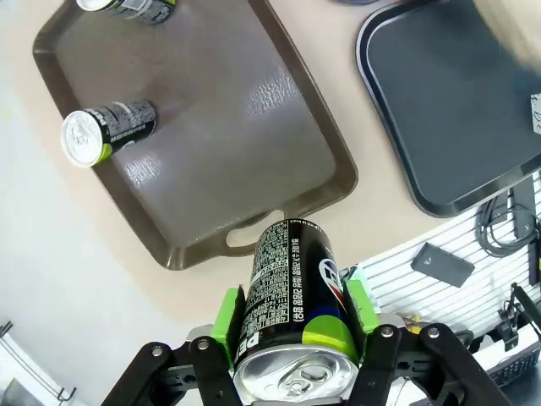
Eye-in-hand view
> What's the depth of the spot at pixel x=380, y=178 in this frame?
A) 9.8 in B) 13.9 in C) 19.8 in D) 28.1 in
B
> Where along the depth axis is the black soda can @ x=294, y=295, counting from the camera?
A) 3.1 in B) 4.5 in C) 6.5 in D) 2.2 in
B
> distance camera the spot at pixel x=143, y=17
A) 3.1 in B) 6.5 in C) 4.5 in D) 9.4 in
D
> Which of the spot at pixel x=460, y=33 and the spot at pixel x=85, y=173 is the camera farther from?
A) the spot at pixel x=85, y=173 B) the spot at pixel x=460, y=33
A
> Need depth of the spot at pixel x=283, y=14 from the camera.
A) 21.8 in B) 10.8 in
B
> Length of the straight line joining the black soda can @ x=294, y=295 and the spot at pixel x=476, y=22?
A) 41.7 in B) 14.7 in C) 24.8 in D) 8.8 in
B
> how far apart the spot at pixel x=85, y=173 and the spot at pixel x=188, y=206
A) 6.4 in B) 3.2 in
A
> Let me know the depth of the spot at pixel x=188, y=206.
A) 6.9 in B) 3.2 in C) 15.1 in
C
